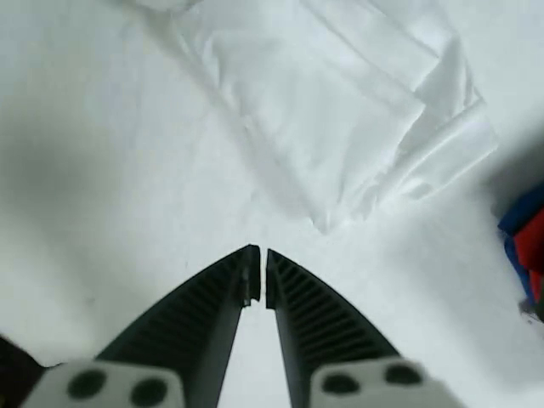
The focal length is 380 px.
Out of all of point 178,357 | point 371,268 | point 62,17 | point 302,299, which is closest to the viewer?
point 178,357

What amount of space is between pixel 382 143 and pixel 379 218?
4.7 centimetres

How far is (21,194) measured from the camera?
228 mm

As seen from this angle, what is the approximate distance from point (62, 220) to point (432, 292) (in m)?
0.237

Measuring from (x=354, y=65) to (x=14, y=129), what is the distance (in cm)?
18.9

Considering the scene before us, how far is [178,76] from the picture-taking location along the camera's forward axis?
0.206 metres

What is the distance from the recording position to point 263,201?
231 millimetres

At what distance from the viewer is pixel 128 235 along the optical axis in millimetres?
237

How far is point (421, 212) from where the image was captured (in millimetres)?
235

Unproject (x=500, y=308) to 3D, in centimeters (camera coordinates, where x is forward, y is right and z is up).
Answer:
(25.8, 15.5, -7.3)

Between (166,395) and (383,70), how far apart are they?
0.189 m

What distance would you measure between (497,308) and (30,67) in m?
0.318

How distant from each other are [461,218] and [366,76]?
0.105 m

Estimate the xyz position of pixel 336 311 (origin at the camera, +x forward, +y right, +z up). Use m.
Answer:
(0.100, 0.018, -0.029)

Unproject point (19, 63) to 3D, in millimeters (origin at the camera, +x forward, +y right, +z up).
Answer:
(204, -131, 72)

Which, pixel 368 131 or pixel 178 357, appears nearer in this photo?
pixel 178 357

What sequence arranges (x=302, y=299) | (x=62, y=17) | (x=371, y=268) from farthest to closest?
1. (x=371, y=268)
2. (x=62, y=17)
3. (x=302, y=299)

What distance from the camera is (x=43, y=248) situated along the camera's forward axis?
0.239 metres

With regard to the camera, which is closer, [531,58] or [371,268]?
[531,58]

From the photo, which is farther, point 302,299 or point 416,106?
point 416,106

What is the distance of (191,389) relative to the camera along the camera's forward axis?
2.98 inches

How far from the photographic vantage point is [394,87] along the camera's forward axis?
0.209 metres

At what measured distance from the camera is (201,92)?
20.9 centimetres
